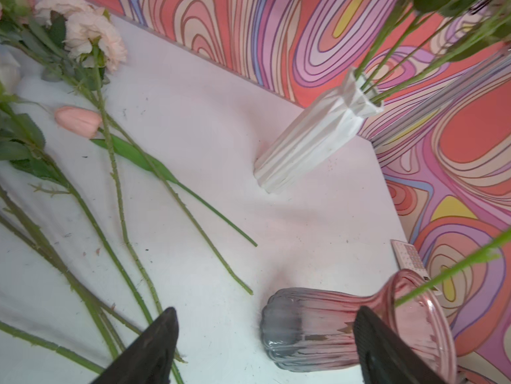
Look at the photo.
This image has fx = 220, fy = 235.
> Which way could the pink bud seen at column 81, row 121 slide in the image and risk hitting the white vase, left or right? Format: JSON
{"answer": "right"}
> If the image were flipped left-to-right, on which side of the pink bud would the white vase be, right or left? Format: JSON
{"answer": "left"}
